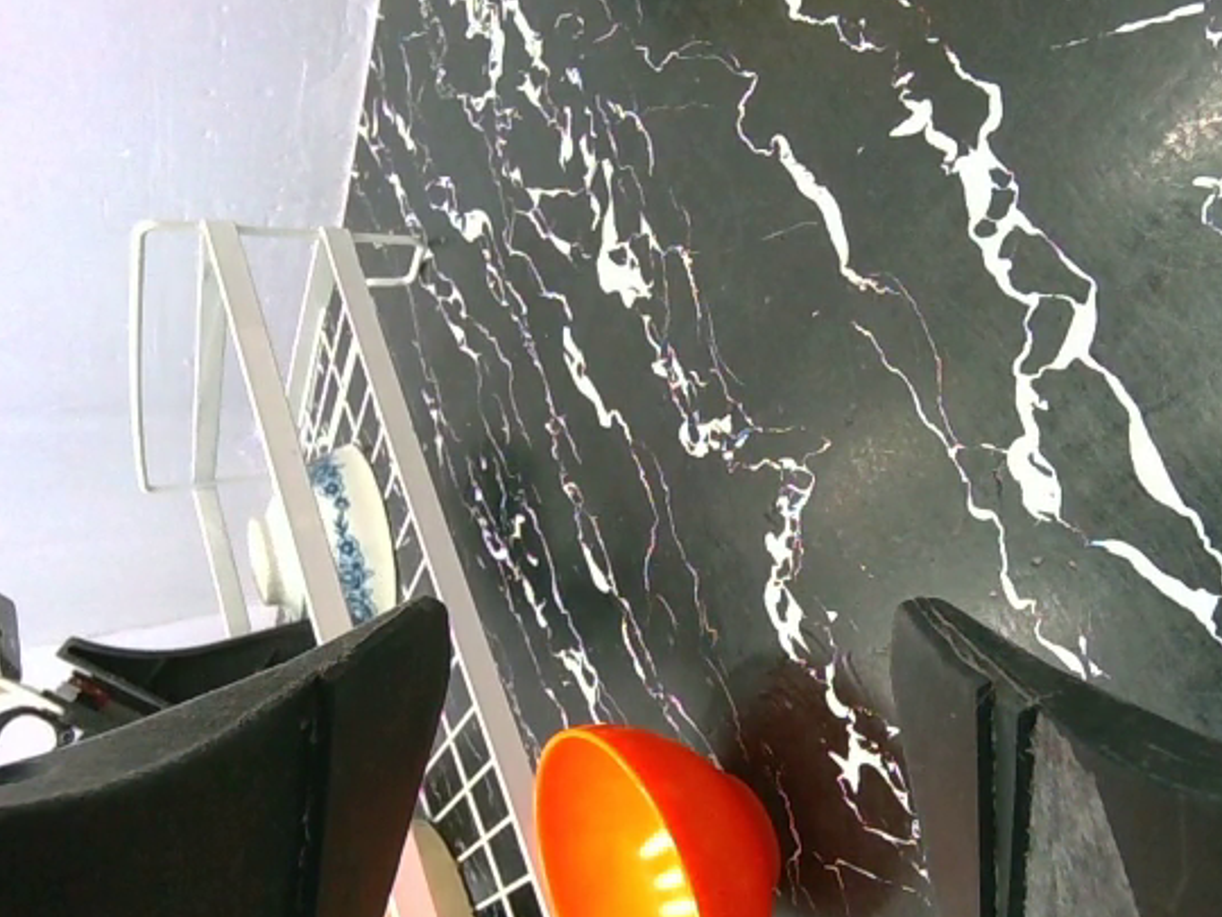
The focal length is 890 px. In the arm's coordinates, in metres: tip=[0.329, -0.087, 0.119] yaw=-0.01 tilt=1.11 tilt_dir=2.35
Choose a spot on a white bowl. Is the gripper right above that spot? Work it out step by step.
White bowl: at (347, 492)
Going straight down, the gripper lands at: (1041, 531)
Gap right in the picture ≈ -0.379 m
Gap up in the picture ≈ -0.041 m (measured parallel to the ground, though from here the point appears above the landing spot)
Picture right, in the arm's axes = (cos(yaw), sin(yaw)) = (cos(-0.01), sin(-0.01)) = (1.000, -0.010)
Picture up, in the arm's axes = (-sin(yaw), cos(yaw)) = (0.010, 1.000)
Move = gap right · picture right + gap up · picture up = -0.379 · (1.000, -0.010) + (-0.041) · (0.010, 1.000) = (-0.379, -0.037) m
New position = tip + move = (0.329, -0.087) + (-0.379, -0.037) = (-0.050, -0.124) m
Length of the move = √((-0.379)² + (-0.037)²) = 0.381 m
Lined up (within 0.02 m)? 0.381 ≥ 0.02, so no
